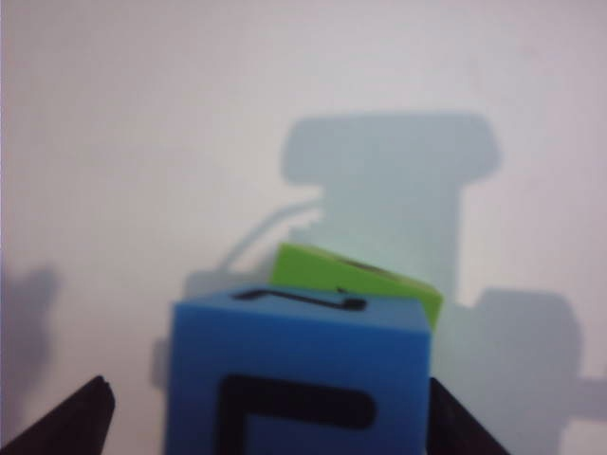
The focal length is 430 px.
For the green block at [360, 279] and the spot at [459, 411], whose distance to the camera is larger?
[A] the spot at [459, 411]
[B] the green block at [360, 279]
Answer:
[B] the green block at [360, 279]
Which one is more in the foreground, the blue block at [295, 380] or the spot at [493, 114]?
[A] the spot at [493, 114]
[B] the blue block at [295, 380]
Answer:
[B] the blue block at [295, 380]
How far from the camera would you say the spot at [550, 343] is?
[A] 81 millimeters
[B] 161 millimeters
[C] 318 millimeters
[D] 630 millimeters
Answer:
[B] 161 millimeters
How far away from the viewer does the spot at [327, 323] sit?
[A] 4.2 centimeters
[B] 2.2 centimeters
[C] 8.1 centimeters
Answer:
[C] 8.1 centimeters
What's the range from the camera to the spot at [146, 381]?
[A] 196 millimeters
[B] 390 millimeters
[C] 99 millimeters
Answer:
[A] 196 millimeters
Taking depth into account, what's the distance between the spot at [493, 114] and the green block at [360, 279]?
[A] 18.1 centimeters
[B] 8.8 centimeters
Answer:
[B] 8.8 centimeters
